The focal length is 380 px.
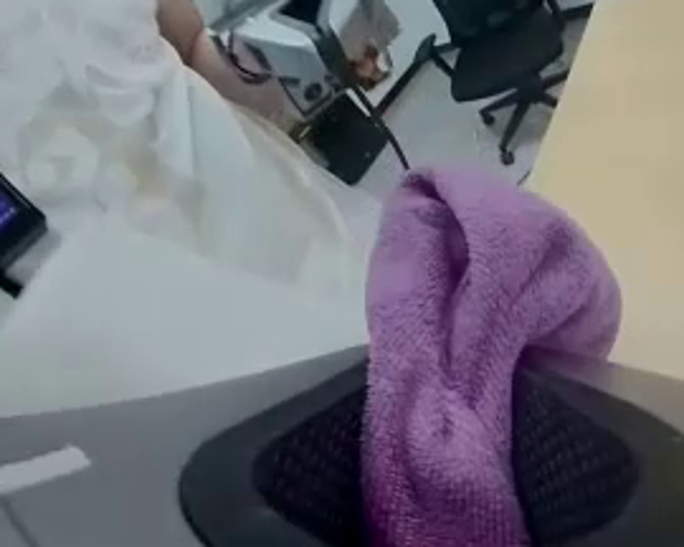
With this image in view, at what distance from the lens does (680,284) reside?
268 millimetres

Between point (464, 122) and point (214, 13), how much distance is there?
1.965 m

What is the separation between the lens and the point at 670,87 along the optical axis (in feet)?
1.121

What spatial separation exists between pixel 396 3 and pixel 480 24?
1.429 metres

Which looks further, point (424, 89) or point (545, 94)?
point (424, 89)

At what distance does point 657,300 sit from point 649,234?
0.076 m

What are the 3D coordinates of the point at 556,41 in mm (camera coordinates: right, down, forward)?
(781, -848, 1094)

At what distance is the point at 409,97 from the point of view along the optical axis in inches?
102.23

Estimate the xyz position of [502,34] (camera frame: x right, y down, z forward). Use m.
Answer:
(0.701, -1.076, 1.397)

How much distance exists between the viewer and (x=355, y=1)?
0.191 meters

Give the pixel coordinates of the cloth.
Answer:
[459,383]

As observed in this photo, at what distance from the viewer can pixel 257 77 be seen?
0.946ft

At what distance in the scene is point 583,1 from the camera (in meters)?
1.565

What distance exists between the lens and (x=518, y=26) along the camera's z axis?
1.344 meters

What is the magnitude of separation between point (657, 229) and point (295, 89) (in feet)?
1.235

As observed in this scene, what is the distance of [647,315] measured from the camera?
285 mm
